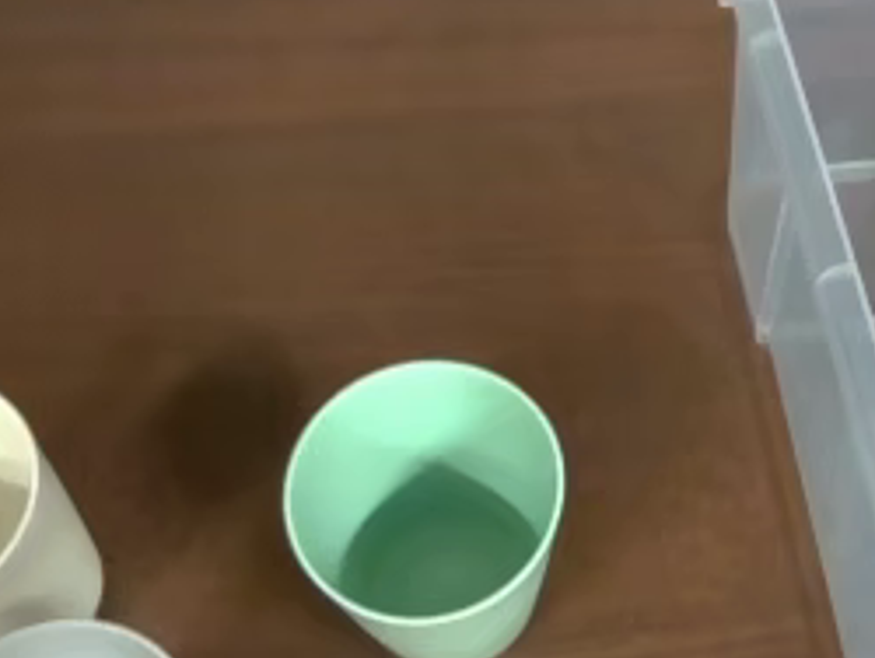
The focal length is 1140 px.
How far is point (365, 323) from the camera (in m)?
0.440
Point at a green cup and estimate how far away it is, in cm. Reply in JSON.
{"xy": [428, 463], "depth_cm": 36.9}
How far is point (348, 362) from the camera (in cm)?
43.1
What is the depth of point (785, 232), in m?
0.352
